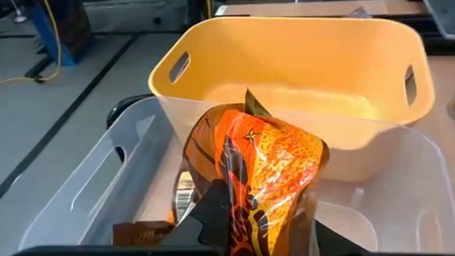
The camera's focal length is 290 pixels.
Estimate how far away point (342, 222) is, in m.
0.209
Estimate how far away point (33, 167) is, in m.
1.578
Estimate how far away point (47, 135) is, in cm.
177.4
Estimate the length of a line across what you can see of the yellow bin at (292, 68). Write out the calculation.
Actual span: about 20.5 cm
Opposite edges: (172, 46), (430, 76)
Apparent span = sqrt((430 - 172)^2 + (76 - 46)^2) = 260 px
